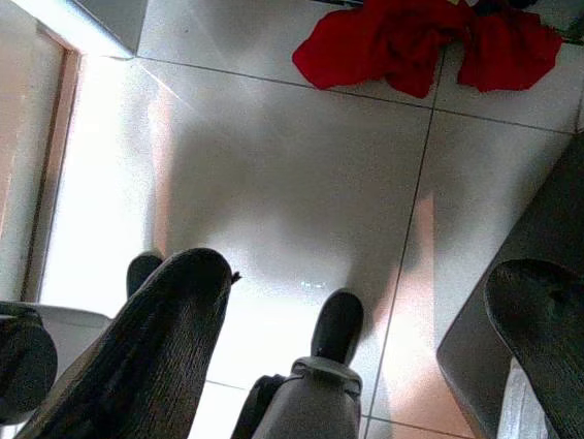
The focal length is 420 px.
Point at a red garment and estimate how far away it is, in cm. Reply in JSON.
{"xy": [390, 40], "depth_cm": 57.3}
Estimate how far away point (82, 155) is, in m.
0.67
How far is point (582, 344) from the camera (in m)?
0.07
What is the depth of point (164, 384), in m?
0.07
